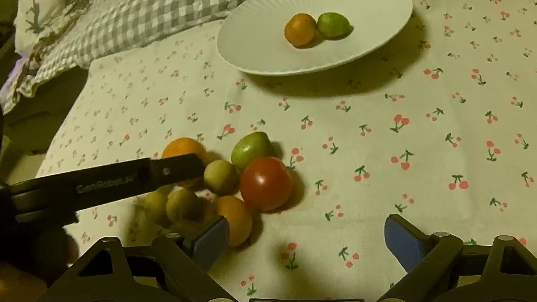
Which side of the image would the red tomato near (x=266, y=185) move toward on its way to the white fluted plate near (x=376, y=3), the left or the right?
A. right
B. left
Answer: A
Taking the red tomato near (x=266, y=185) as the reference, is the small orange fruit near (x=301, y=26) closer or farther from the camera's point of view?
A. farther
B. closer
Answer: A
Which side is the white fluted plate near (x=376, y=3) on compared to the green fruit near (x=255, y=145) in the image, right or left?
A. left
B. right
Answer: B
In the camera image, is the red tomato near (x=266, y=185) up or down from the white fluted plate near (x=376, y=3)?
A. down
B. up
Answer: A
